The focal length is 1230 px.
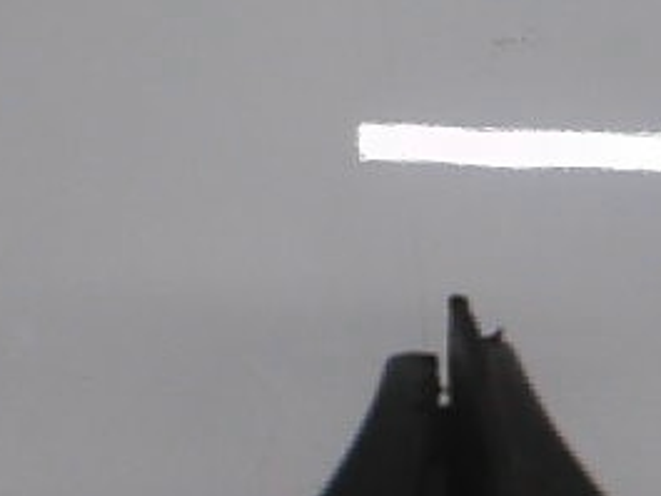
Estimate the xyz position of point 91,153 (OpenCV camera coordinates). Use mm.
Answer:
(-65, -26, 339)

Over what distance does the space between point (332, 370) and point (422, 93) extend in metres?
0.077

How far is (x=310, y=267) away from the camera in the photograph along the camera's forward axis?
333mm

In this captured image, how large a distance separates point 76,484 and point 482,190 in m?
0.132

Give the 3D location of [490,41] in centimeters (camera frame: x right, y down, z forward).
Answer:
(4.3, -5.6, 32.6)

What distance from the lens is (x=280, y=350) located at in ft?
1.096

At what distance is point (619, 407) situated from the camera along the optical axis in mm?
323

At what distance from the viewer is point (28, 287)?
1.121 ft

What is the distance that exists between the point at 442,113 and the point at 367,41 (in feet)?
0.093

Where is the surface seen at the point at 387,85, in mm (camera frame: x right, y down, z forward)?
(15, -44, 329)

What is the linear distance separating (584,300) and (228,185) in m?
0.100

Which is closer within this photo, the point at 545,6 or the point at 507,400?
the point at 507,400

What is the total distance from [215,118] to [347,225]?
46mm

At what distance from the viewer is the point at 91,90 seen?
33.9cm

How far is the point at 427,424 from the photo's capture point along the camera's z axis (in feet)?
0.321

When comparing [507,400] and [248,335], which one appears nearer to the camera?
[507,400]

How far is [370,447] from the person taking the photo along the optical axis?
3.77 inches

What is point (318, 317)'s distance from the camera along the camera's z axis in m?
0.333

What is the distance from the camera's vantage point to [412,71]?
328mm

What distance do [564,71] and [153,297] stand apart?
0.126m
